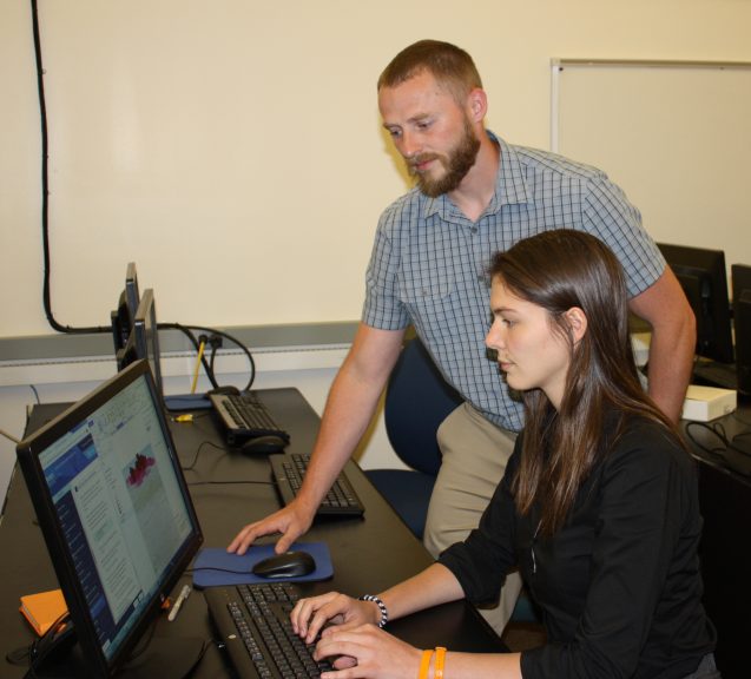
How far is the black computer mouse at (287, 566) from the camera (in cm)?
147.4
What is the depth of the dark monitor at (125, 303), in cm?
221.3
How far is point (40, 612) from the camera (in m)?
1.346
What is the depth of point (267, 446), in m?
2.238
